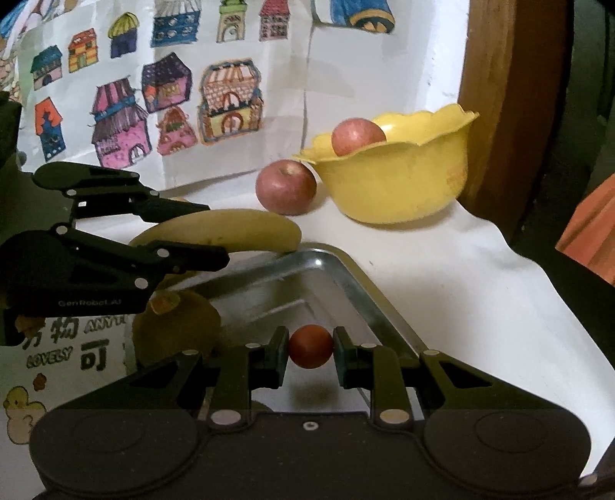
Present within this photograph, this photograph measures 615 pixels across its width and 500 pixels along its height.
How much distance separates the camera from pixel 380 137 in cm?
33.6

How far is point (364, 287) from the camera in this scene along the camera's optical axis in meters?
0.236

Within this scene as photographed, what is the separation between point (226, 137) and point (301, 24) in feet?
0.590

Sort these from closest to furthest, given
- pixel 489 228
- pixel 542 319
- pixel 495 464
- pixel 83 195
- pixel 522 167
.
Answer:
pixel 495 464 < pixel 83 195 < pixel 542 319 < pixel 489 228 < pixel 522 167

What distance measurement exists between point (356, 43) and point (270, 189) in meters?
0.248

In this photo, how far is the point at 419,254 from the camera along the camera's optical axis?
30.7 centimetres

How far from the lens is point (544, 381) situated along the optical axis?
0.598 ft

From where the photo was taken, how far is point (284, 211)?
1.105ft

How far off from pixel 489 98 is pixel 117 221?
548 mm

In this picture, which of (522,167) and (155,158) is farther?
(522,167)

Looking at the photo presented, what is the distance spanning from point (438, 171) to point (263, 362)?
0.233 metres

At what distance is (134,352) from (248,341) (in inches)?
3.65

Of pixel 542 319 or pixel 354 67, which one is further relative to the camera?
pixel 354 67

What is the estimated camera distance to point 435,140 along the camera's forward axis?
0.213 metres

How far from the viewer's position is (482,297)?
25.8cm

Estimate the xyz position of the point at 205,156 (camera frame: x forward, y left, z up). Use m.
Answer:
(0.330, 0.135, 0.141)

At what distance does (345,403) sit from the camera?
178mm

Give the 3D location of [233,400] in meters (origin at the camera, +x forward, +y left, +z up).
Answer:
(0.062, 0.019, -0.032)

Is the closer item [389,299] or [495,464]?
[495,464]

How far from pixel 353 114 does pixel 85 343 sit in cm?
44.1

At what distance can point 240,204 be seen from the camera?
1.201 ft

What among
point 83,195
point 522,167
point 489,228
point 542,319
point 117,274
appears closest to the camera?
point 117,274

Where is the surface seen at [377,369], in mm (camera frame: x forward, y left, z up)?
(82, -20, -31)
